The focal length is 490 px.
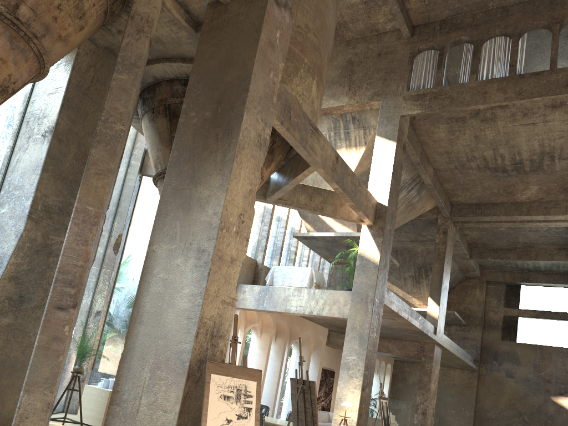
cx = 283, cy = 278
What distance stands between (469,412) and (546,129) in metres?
16.4

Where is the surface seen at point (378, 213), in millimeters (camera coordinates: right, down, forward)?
(2406, -1656, 12403)

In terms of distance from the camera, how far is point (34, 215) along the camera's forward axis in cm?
741

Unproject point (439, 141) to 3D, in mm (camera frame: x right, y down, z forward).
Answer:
(4714, -4189, 14823)

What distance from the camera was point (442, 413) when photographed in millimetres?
25857

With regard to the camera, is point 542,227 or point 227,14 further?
point 542,227

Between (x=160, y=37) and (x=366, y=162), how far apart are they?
8.28 m

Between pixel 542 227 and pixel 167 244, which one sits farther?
pixel 542 227

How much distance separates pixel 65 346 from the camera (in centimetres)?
563

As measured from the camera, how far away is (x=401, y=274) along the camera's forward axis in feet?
82.1

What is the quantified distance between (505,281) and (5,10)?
2567cm

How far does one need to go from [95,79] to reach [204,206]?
408 centimetres

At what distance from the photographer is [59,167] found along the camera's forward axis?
304 inches

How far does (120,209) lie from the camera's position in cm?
1134

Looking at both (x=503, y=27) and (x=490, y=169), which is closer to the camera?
(x=503, y=27)

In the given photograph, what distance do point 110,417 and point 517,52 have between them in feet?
40.1

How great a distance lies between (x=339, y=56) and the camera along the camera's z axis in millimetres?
14433

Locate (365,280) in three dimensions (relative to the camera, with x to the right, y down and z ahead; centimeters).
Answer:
(202, 4, 1209)

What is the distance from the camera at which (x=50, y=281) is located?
7.87 metres

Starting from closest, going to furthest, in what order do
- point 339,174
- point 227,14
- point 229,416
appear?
point 229,416
point 227,14
point 339,174

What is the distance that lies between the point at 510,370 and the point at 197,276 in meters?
23.7

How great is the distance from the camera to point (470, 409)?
25.2 m

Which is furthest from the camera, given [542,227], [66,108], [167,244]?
[542,227]
